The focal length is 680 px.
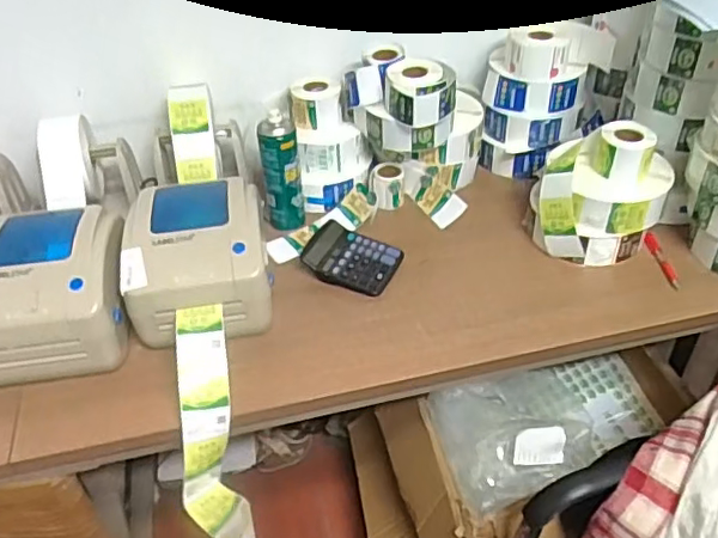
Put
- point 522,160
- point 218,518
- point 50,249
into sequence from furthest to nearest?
1. point 522,160
2. point 50,249
3. point 218,518

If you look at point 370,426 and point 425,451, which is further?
point 370,426

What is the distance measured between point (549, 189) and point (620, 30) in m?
0.374

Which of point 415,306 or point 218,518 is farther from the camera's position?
point 415,306

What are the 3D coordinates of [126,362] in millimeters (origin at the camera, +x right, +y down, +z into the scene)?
(-347, 140, 1012)

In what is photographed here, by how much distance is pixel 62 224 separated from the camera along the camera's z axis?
1072mm

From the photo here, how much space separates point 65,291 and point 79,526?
0.382 meters

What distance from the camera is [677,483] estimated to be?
3.091 feet

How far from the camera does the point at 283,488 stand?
1659 millimetres

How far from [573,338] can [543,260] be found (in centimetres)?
20.8

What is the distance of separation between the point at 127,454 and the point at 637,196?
34.38 inches

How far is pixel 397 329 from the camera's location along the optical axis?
3.356 feet

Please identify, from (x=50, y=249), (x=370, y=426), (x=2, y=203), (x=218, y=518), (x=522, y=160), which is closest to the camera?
(x=218, y=518)

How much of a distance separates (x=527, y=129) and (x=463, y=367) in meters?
0.537

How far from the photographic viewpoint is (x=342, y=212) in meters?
1.255

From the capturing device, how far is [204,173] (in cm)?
115.3

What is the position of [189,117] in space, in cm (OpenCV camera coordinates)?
(-28.7, -25.7, 115.2)

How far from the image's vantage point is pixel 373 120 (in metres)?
1.205

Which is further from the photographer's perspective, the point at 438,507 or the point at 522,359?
the point at 438,507

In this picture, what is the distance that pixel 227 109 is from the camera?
1.339 m

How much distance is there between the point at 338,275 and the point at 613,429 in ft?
2.120

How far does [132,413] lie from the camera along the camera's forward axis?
37.99 inches

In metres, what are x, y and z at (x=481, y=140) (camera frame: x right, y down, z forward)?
(0.241, -0.253, 1.329)
